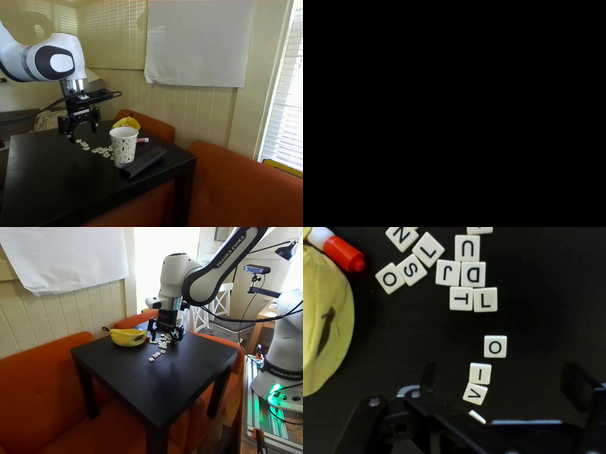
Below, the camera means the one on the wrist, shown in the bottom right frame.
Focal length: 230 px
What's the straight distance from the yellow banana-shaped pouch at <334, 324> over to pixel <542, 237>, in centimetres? 17.4
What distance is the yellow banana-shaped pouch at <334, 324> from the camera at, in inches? 7.3
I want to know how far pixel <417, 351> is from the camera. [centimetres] 20.9
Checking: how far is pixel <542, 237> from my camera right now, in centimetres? 17.2
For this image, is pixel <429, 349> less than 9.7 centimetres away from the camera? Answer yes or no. No.
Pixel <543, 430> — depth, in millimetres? 91
